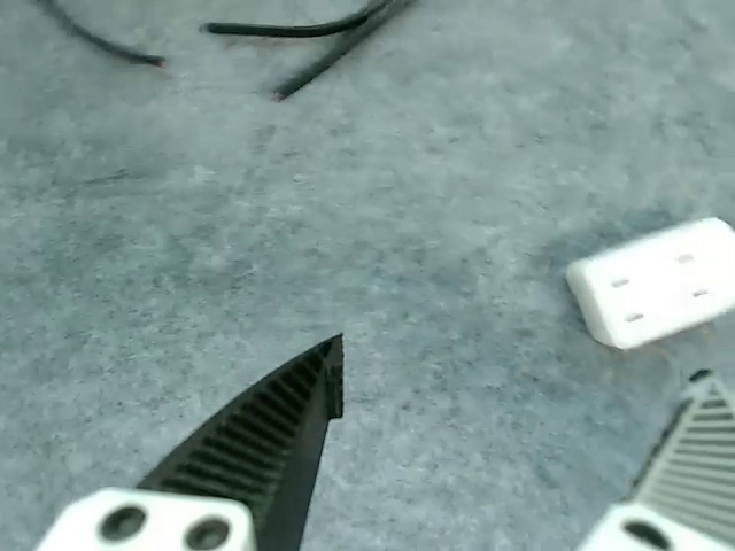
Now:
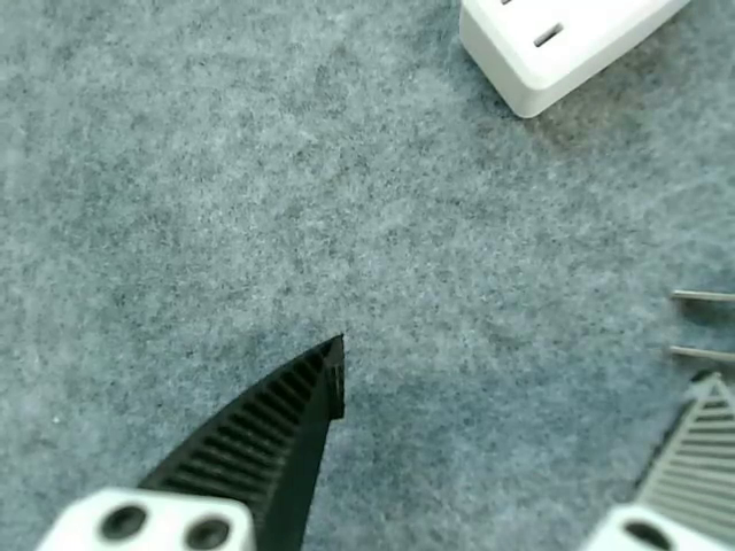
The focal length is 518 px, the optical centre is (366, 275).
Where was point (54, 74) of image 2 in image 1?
[251, 193]
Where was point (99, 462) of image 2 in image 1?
hidden
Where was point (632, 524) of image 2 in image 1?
on the gripper
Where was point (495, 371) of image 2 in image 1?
[534, 496]
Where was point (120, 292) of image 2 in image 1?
hidden
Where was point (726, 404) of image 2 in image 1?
on the gripper
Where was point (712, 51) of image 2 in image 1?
[726, 329]
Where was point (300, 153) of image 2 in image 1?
[433, 313]
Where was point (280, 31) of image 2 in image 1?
[438, 222]
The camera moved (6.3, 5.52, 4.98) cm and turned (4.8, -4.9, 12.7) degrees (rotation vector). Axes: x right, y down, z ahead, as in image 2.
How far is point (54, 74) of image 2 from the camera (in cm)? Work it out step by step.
In image 1: (251, 193)
Lens distortion: small
Without the rotation = (251, 193) rotated by (-4.8, 4.9, -12.7) degrees = (287, 259)
Shift in x = 287 - 54 = 233 px
Pixels from centre = 287 - 366 = -79 px
Depth = (focal length * move right - pixels from centre * move ahead) / shift = (518 * 6.3 - (-79) * 4.98) / 233 = (3263.4 - (-393.42)) / 233 = 3656.82 / 233 = 15.7 cm
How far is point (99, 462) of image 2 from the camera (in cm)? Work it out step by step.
In image 1: hidden, so can't triangulate
Depth: about 14.8 cm
